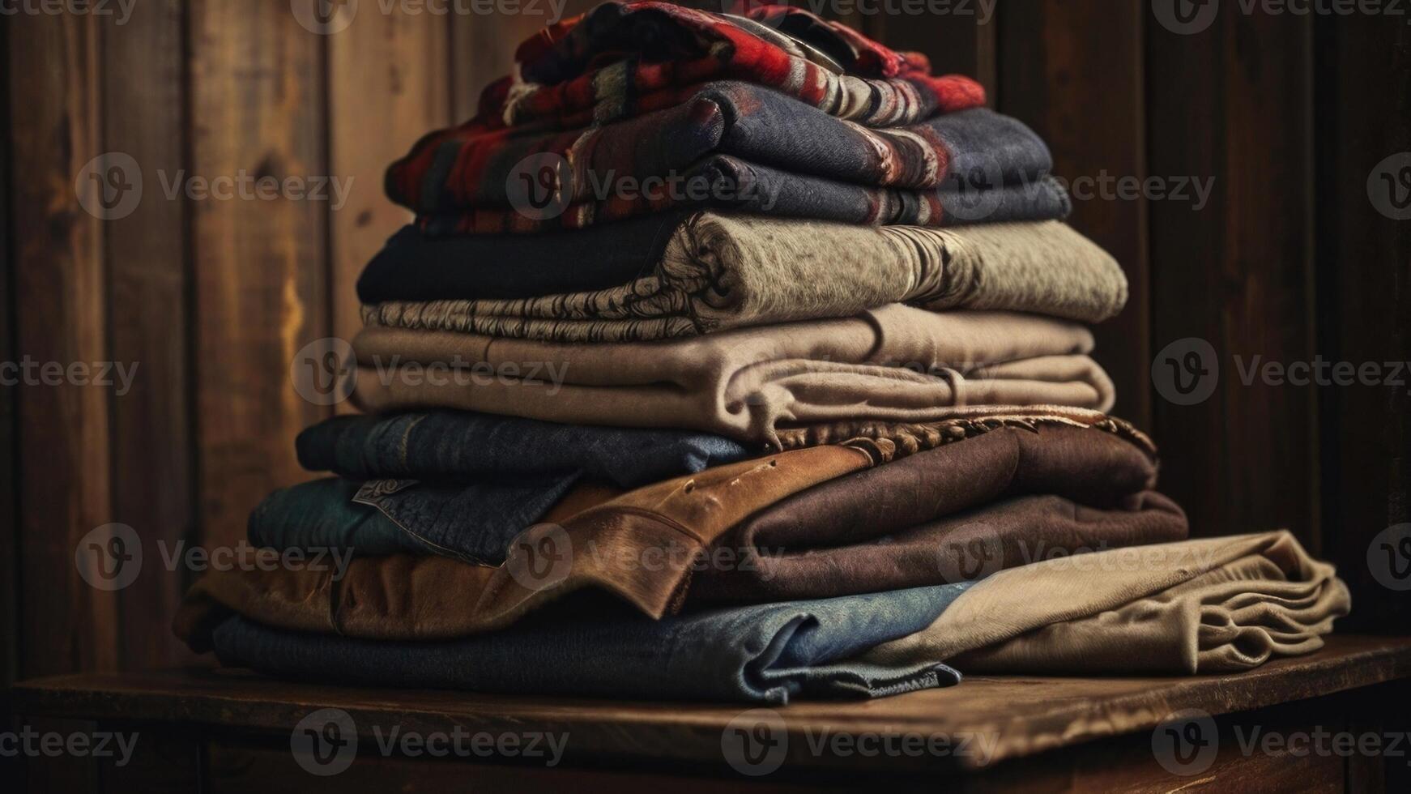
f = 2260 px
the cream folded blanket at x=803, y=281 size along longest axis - 14.6 in.
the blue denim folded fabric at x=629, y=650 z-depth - 40.3 in.
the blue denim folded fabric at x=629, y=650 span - 13.3 in.
